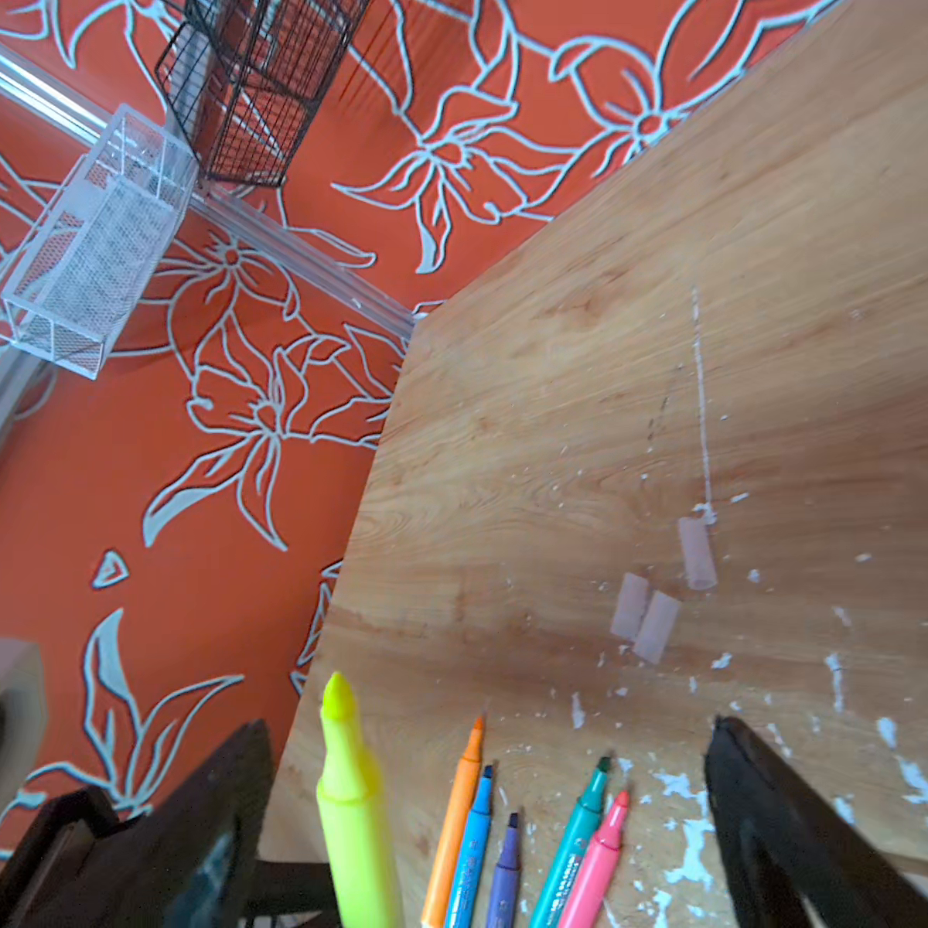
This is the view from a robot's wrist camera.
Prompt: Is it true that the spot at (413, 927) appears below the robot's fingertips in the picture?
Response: yes

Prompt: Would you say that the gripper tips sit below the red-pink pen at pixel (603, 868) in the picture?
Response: no

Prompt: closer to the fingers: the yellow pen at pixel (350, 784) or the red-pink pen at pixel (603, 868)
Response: the yellow pen

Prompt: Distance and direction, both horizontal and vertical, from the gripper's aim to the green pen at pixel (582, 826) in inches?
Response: 2.1in to the right, 8.4in down

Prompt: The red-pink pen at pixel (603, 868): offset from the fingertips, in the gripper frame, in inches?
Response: 2.4in to the right, 8.4in down, 3.4in forward

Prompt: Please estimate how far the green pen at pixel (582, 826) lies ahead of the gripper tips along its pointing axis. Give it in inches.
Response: 4.1in

